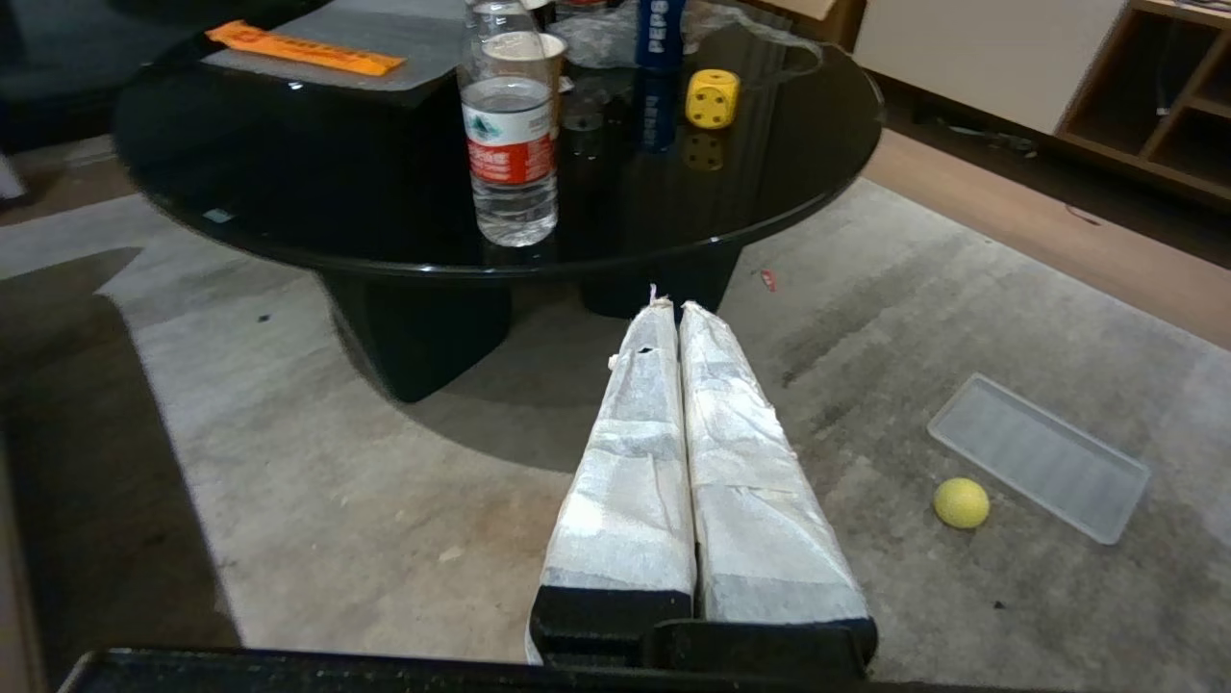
### Direction check: does moving the yellow die to the yellow ball mean going left or right in the image? Format: JSON
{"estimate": "right"}

### With an aperture of 10 cm, is the gripper too narrow for the yellow die? Format: JSON
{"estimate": false}

### To be placed on the yellow die, does the yellow ball have to go down or up in the frame? Format: JSON
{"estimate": "up"}

